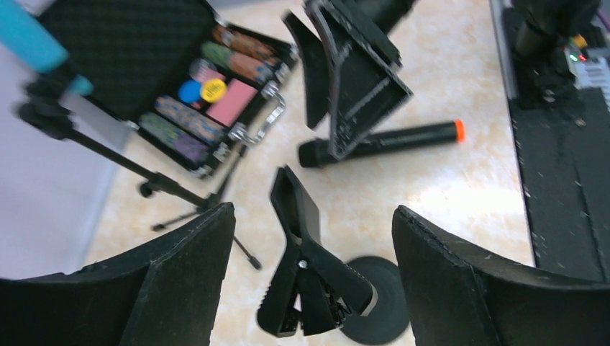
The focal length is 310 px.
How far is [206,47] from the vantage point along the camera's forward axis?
629mm

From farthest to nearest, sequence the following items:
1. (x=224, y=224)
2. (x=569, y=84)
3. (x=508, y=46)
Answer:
(x=508, y=46)
(x=569, y=84)
(x=224, y=224)

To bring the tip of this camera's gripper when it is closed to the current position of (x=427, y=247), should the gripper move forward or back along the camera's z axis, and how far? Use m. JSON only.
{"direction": "back", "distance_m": 0.048}

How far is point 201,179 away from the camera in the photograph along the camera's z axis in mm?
537

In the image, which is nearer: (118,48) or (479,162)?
(479,162)

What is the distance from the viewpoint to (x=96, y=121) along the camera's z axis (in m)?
0.62

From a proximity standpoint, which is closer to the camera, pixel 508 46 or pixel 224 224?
pixel 224 224

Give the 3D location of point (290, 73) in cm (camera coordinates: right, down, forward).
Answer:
(-3.6, -18.7, 58.8)

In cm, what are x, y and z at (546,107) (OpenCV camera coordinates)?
(33.6, -9.3, 43.6)

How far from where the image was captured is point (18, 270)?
0.49m

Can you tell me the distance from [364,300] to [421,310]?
24mm

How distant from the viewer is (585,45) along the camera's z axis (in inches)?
18.14

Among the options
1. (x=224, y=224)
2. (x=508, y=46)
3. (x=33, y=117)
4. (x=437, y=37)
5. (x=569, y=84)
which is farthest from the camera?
(x=437, y=37)

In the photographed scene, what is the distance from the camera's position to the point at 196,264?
0.10 meters

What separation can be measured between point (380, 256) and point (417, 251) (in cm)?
33.1

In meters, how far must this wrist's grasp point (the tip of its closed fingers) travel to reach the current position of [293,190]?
0.02

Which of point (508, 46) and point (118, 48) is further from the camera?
point (118, 48)

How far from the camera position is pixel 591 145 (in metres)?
0.40

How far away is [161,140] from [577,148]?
646 mm

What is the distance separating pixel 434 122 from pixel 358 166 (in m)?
0.14

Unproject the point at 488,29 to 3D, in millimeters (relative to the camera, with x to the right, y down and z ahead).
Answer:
(301, -242, 518)

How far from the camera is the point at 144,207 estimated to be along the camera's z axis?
0.57m

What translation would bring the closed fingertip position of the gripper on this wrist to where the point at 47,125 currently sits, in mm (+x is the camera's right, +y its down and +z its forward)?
(-220, -59, 108)

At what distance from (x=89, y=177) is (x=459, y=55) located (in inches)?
28.32

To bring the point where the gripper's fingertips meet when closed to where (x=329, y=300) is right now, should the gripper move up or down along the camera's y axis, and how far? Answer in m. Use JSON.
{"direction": "down", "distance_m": 0.036}

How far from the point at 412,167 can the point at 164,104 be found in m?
0.47

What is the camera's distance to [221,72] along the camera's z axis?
0.63m
